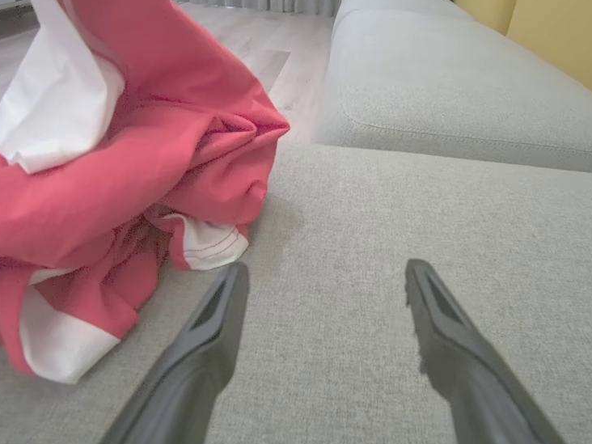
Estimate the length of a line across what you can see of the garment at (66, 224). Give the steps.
True span: about 18.5 cm
Endpoints: (4, 346), (178, 9)
Apparent span = sqrt((178 - 4)^2 + (346 - 9)^2) = 379 px
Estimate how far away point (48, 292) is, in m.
0.20
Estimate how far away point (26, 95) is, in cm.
20.4
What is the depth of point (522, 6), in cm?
130.8
